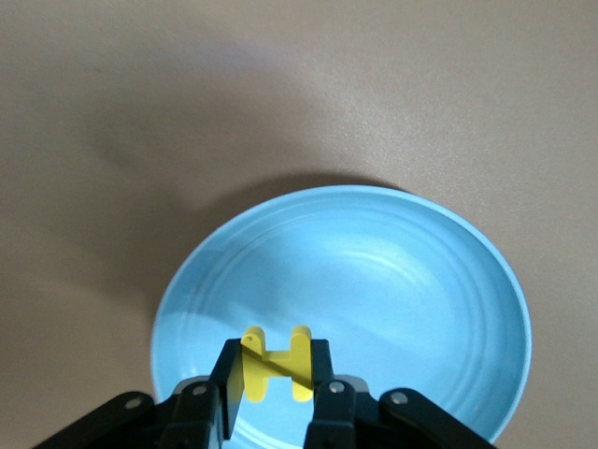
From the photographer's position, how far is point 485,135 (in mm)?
180

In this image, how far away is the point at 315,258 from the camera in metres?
0.19

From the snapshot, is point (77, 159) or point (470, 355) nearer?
point (77, 159)

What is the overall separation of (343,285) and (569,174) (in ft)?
0.43

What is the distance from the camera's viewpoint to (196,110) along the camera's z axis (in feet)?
0.57

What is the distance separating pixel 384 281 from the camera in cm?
19.5

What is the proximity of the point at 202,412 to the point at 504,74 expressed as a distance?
191mm

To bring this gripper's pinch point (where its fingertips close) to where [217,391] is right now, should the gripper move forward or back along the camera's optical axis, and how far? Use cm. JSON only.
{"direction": "back", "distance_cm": 4.8}

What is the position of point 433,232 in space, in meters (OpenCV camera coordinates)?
(0.067, 0.003, 0.182)

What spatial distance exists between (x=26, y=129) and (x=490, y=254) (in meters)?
0.23

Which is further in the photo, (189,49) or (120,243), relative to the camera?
(120,243)

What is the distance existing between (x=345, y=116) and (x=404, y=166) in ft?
0.13

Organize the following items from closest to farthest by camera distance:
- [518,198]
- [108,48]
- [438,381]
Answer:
[108,48], [518,198], [438,381]

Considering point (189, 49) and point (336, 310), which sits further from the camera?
point (336, 310)

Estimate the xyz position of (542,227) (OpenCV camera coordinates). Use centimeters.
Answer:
(13.0, 0.1, 19.4)

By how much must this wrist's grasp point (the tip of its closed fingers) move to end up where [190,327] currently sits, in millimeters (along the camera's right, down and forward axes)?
(-49, -5, 29)

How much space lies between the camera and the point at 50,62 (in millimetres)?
166

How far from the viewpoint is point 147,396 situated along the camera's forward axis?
0.11m

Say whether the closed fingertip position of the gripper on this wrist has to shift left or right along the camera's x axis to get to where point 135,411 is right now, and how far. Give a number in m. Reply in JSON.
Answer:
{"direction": "left", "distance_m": 0.037}

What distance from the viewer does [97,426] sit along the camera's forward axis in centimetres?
9.8

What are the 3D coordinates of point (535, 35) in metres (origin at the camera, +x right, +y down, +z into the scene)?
(0.110, -0.089, 0.168)

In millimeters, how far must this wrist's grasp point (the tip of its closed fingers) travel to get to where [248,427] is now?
83

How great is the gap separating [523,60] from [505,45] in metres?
0.01

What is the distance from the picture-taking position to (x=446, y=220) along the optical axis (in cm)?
17.0

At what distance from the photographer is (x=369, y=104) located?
0.573ft

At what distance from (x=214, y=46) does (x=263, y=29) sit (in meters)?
0.02

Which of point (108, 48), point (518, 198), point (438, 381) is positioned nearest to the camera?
point (108, 48)
